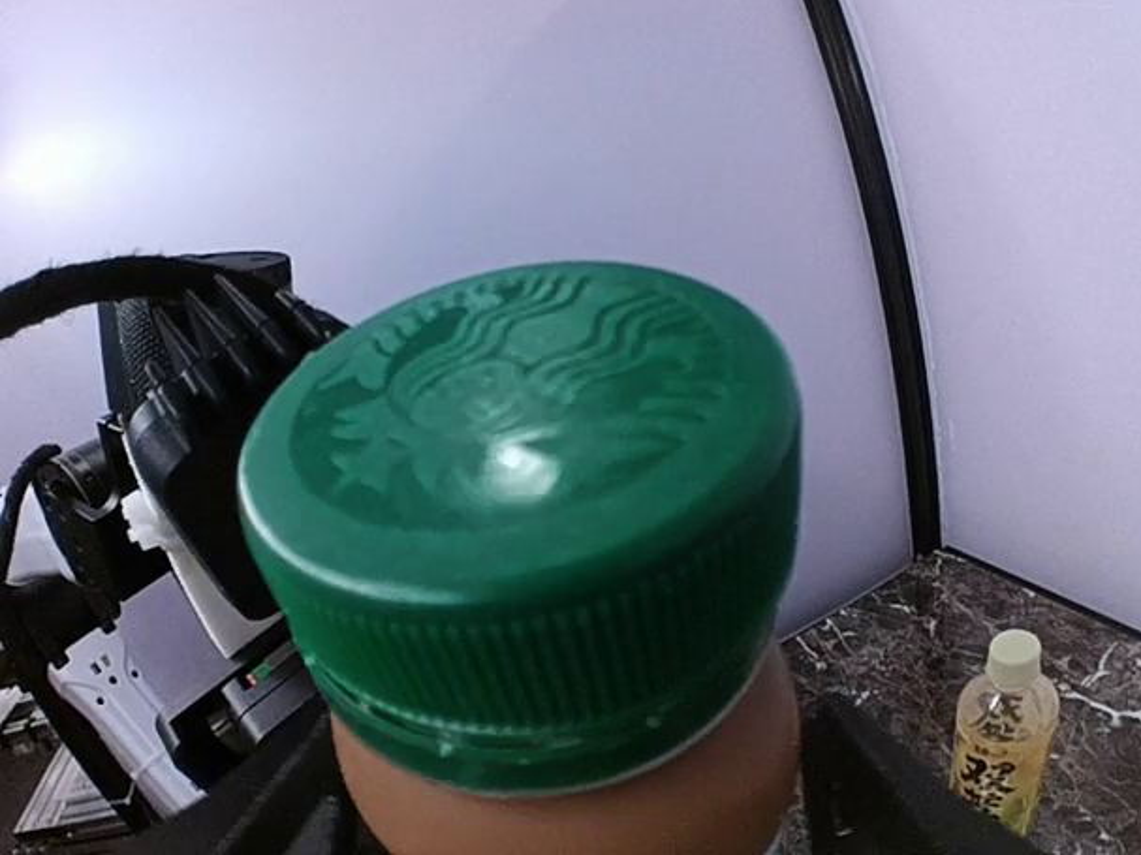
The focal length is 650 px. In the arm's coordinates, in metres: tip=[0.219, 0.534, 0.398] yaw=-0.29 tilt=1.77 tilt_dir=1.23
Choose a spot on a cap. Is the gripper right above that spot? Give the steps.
Cap: pixel (529, 498)
Going straight down, the gripper lands at: (585, 732)
Offset right in the picture ~ 0.009 m (measured in the arm's xy plane; from this camera angle, the point appears left of the landing spot)
Offset up in the picture ~ -0.026 m (measured in the arm's xy plane; from this camera angle, the point appears above the landing spot)
Picture right, in the arm's axes = (cos(yaw), sin(yaw)) = (cos(-0.29), sin(-0.29)) = (0.958, -0.286)
Picture up, in the arm's axes = (-sin(yaw), cos(yaw)) = (0.286, 0.958)
Move = offset right * picture right + offset up * picture up = 0.009 * (0.958, -0.286) + (-0.026) * (0.286, 0.958) = (0.001, -0.027) m
Goal = tip + move = (0.219, 0.534) + (0.001, -0.027) = (0.220, 0.507) m
Distance to move = sqrt(0.001**2 + (-0.027)**2) = 0.027 m
Lined up (within 0.02 m)? 0.027 >= 0.02, so no
